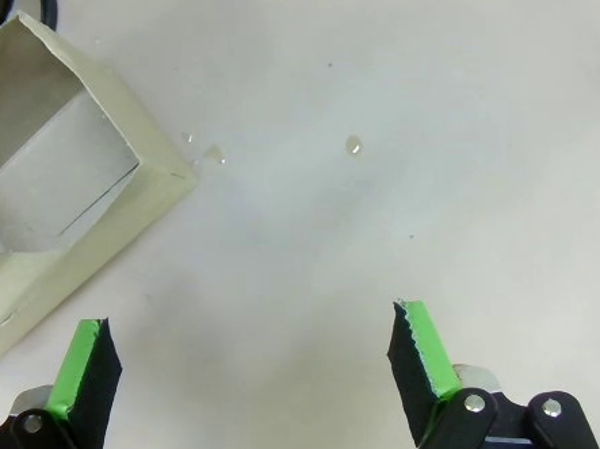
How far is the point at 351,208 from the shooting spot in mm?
239

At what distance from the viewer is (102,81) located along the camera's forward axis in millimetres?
190

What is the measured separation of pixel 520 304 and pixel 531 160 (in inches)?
2.93

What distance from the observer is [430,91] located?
238 mm

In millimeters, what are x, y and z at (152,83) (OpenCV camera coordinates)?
(-77, -74, 243)

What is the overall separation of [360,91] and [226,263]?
0.109m

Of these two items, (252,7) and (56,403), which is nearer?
(56,403)

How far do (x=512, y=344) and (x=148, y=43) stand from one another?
0.251 m

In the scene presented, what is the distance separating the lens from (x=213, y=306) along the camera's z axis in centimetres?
24.2

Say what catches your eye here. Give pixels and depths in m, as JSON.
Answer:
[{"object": "carrier", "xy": [16, 187], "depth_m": 0.245}]

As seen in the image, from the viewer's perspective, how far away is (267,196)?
9.48 inches

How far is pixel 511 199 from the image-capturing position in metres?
0.237

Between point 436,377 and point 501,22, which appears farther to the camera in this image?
point 501,22

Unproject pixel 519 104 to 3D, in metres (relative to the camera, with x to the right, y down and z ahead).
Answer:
(0.117, -0.061, 0.237)

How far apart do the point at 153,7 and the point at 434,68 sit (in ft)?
0.507

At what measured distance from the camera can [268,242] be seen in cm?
24.1

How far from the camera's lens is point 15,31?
15.8cm
